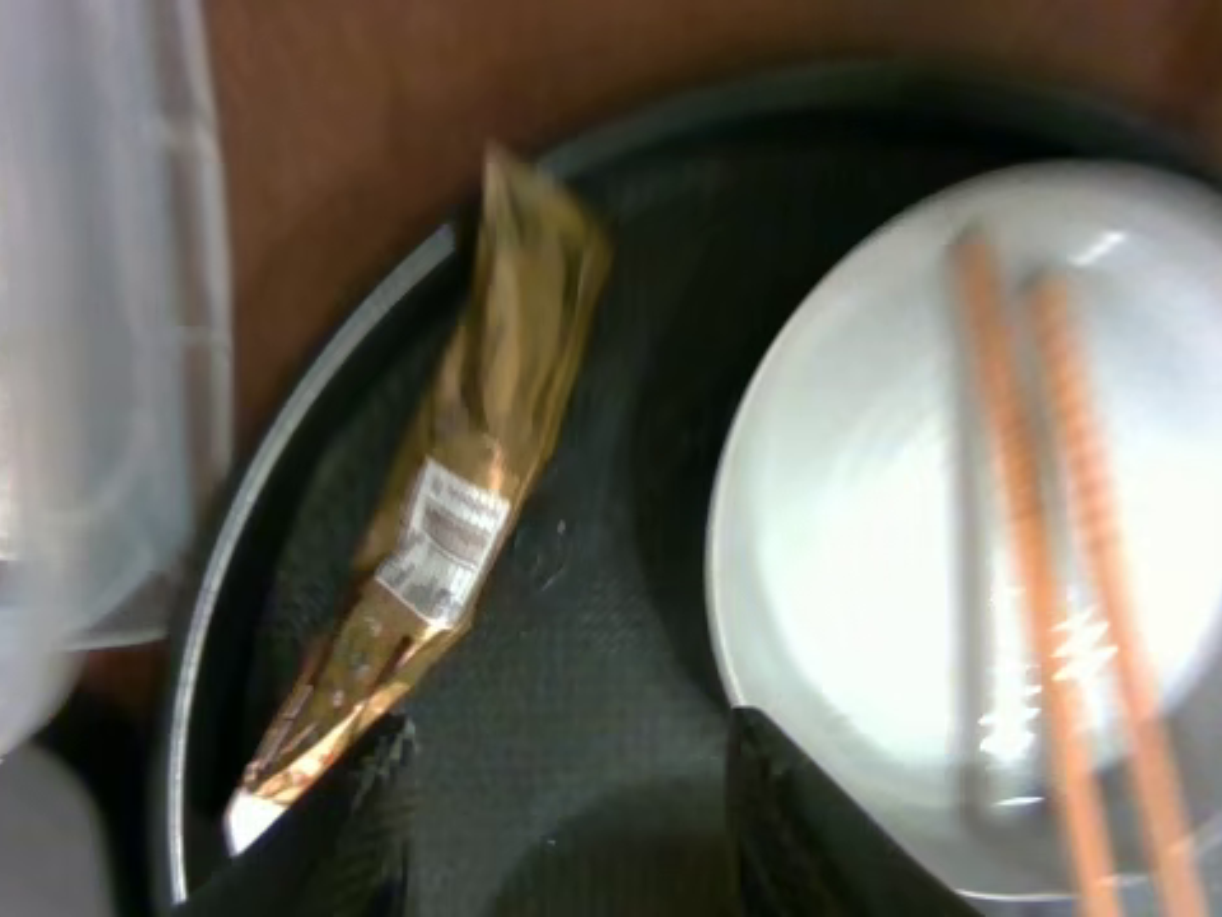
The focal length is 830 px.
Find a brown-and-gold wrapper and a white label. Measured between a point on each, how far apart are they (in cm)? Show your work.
Brown-and-gold wrapper: at (479, 444), depth ≈ 17.8 cm
White label: at (456, 513), depth ≈ 17.7 cm
Difference across the image ≈ 1.5 cm
Depth difference = 17.8 - 17.7 = 0.1 cm
Distance = sqrt(difference across the image^2 + depth difference^2) = sqrt(1.5^2 + 0.1^2) = 1.5 cm
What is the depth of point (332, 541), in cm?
20.4
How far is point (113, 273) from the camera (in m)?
0.190
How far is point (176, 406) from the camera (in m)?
0.194
